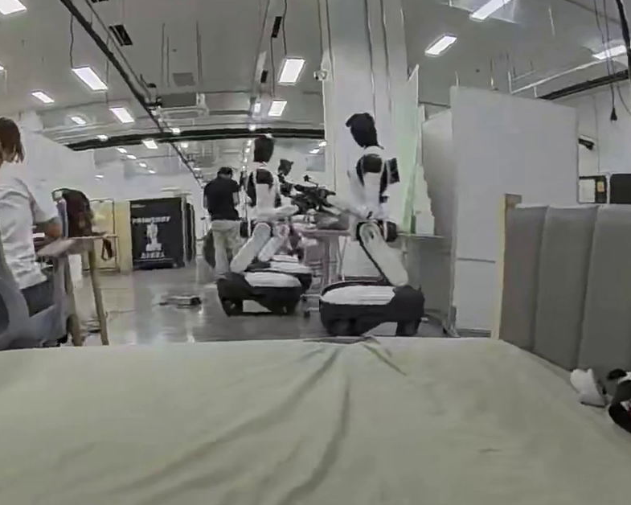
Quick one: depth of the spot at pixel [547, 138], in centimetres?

Looks like 313.0 cm.

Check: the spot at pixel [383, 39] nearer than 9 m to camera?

yes

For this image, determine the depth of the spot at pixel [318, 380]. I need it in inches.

Roughly 30.7 in from the viewpoint.

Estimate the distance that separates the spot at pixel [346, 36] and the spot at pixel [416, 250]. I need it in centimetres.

Estimated: 370.0 cm.

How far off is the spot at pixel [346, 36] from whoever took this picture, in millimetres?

Close to 6071 mm.

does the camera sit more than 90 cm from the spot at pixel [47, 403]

no

